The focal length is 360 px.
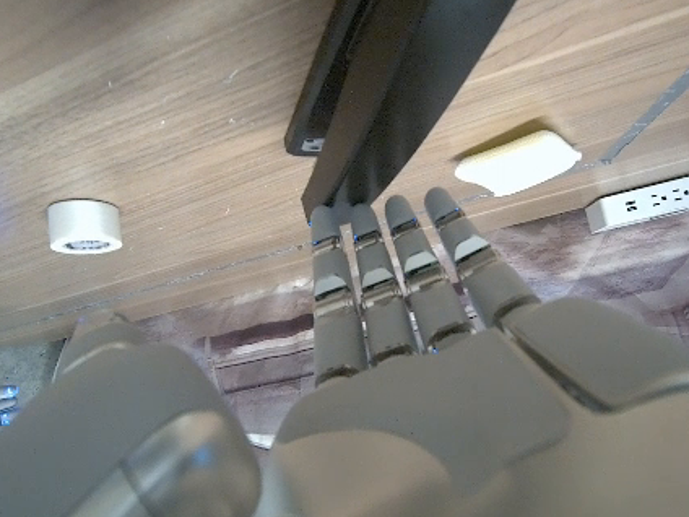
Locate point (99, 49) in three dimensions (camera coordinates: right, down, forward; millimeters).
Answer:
(-91, -72, 146)

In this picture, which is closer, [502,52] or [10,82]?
[10,82]

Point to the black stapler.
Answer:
(398,73)

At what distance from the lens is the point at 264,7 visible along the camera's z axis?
13.9cm

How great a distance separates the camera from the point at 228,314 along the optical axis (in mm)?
810

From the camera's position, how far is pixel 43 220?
0.280 metres

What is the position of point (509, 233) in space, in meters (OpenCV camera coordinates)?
(0.306, -0.042, 0.658)

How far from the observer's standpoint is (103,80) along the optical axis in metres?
0.160

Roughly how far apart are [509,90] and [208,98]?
6.74 inches

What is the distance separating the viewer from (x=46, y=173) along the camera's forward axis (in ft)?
0.723

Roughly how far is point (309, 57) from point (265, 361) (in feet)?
2.168

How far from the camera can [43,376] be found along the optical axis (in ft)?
3.273

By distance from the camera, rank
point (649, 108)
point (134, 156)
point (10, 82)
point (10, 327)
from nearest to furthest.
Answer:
1. point (10, 82)
2. point (134, 156)
3. point (649, 108)
4. point (10, 327)

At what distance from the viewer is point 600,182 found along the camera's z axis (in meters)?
0.474

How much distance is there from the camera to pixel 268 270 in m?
0.626

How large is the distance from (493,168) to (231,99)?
0.207m

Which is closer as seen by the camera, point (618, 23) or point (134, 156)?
point (618, 23)

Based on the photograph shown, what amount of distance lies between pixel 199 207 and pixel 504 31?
0.244 metres
